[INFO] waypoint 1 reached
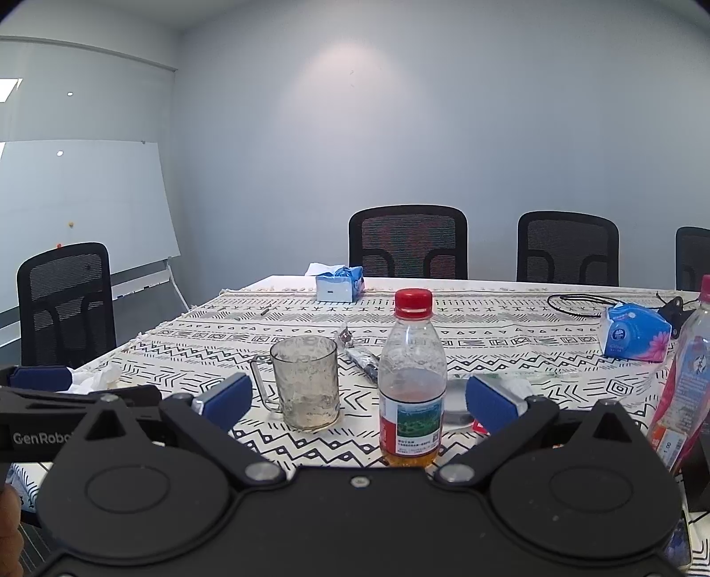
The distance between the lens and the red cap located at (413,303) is 273 millimeters.
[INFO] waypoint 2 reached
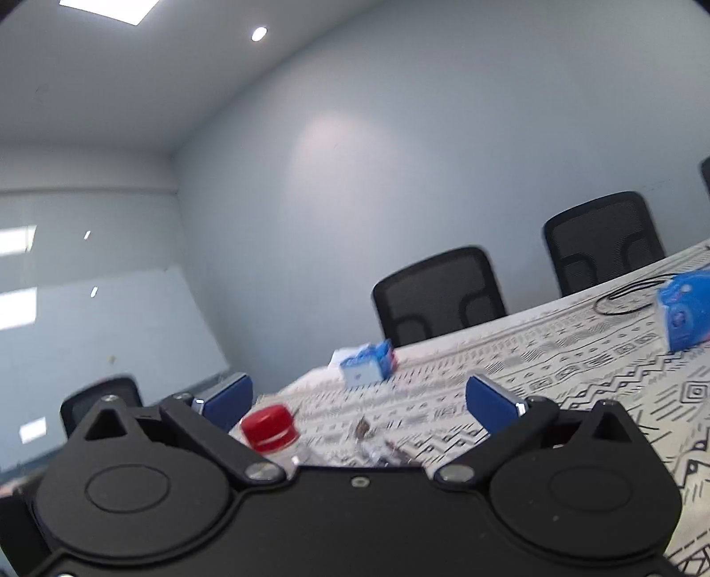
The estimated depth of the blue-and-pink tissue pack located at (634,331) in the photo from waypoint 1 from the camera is 440 millimeters.
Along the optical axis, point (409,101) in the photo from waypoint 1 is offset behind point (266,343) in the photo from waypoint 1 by 1099 millimeters.
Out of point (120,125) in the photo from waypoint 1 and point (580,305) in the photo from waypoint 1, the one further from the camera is point (120,125) in the photo from waypoint 1.
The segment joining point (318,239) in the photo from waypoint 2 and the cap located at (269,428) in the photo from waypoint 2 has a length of 2016 millimeters.
